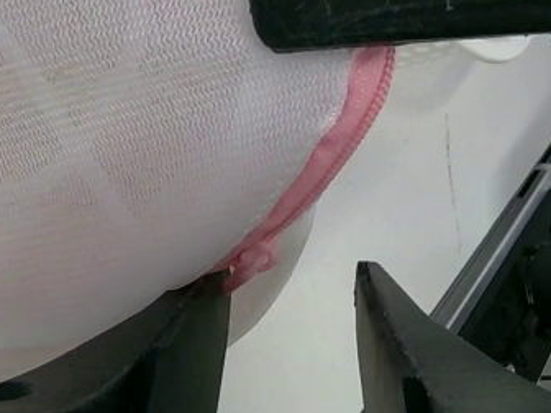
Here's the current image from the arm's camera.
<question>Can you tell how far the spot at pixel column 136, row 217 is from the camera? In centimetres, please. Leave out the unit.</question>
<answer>11</answer>
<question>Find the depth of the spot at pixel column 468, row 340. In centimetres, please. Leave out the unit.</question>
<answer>39</answer>
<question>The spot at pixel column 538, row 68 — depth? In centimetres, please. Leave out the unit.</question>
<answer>55</answer>
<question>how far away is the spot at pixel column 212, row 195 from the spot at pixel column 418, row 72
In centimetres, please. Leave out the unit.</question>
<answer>36</answer>
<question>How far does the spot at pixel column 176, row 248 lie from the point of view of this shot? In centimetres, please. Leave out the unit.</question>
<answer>11</answer>
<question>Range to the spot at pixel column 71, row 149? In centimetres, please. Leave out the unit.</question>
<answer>10</answer>
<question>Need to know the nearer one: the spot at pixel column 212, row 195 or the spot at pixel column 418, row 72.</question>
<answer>spot at pixel column 212, row 195</answer>
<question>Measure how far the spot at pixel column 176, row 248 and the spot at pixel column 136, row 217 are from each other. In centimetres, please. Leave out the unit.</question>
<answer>1</answer>
